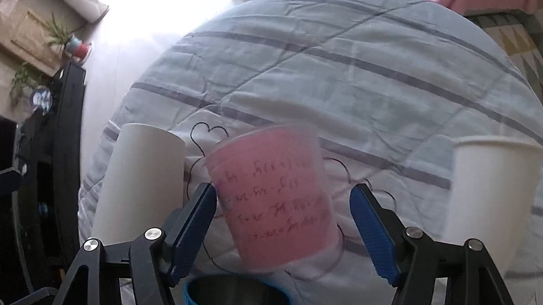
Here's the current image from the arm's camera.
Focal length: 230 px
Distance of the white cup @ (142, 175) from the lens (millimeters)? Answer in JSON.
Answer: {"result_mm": 119}
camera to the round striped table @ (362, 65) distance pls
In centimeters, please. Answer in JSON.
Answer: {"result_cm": 16.7}
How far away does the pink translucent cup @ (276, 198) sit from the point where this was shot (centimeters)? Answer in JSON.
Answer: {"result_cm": 10.5}
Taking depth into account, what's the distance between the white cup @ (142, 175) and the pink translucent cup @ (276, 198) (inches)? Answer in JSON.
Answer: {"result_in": 3.2}
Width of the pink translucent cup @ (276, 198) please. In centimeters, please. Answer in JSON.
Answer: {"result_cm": 5.9}
